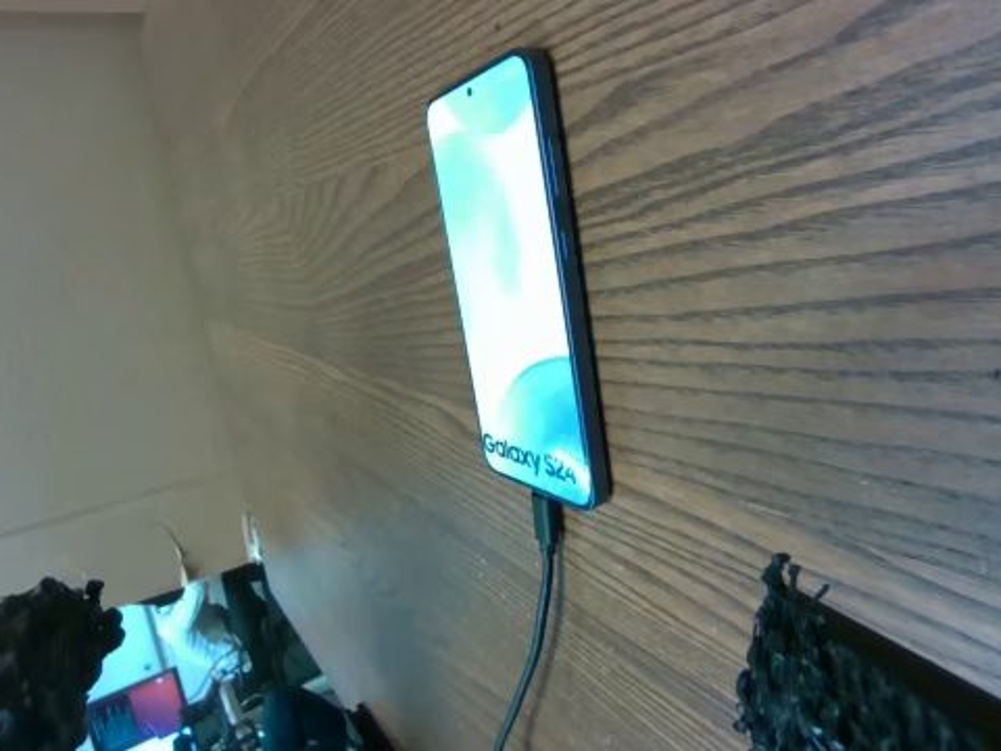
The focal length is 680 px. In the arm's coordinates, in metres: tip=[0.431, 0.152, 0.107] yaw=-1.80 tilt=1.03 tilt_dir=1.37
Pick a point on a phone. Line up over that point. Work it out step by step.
Phone: at (495, 132)
Where the gripper would land: (888, 415)
Error right in the picture ≈ -0.141 m
Error up in the picture ≈ 0.046 m
Picture right, in the arm's axes = (cos(yaw), sin(yaw)) = (cos(-1.80), sin(-1.80)) = (-0.227, -0.974)
Picture up, in the arm's axes = (-sin(yaw), cos(yaw)) = (0.974, -0.227)
Move = error right × picture right + error up × picture up = -0.141 × (-0.227, -0.974) + 0.046 × (0.974, -0.227) = (0.077, 0.127) m
New position = tip + move = (0.431, 0.152) + (0.077, 0.127) = (0.508, 0.279) m
Length of the move = √(0.077² + 0.127²) = 0.149 m
Lined up before the move (within 0.02 m)? 0.149 ≥ 0.02, so no
